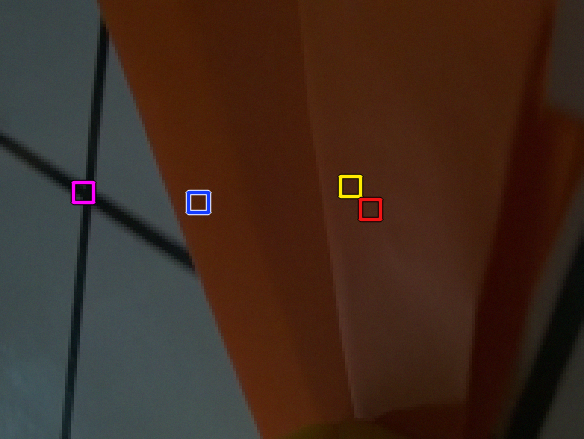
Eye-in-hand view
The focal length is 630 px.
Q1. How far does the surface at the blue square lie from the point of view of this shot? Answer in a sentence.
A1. It's 10.9 centimeters away.

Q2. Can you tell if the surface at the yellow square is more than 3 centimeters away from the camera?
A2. Yes.

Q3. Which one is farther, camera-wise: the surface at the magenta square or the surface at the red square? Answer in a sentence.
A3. The surface at the magenta square is farther.

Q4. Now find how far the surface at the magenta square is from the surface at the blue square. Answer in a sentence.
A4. They're about 4.1 centimeters apart.

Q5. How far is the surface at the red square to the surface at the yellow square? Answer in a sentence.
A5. They're about 0.4 centimeters apart.

